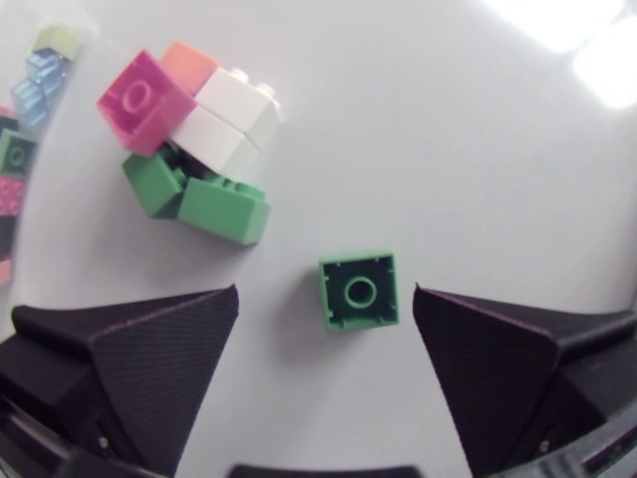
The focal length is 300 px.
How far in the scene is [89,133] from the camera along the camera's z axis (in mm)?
147

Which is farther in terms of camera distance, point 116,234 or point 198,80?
point 116,234

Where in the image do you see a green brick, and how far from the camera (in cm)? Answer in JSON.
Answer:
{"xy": [360, 292], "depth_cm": 12.9}

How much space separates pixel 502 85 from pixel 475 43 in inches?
1.24

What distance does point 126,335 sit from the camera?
4.8cm

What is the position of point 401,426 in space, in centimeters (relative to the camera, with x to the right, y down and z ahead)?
(4.8, 11.2, 14.8)

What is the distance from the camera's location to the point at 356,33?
139mm

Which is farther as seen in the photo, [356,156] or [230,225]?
[356,156]

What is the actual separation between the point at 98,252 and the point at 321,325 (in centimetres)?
14.0

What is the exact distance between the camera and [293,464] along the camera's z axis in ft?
0.496

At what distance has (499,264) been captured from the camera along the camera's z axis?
0.467 ft

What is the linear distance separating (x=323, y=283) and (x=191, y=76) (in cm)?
10.8

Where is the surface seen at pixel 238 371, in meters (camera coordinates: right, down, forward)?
(-0.044, 0.072, 0.149)

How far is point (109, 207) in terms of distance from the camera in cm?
14.8

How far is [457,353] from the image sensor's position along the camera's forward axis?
7.6 centimetres

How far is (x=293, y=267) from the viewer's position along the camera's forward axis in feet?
0.478

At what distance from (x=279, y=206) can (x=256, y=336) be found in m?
0.068
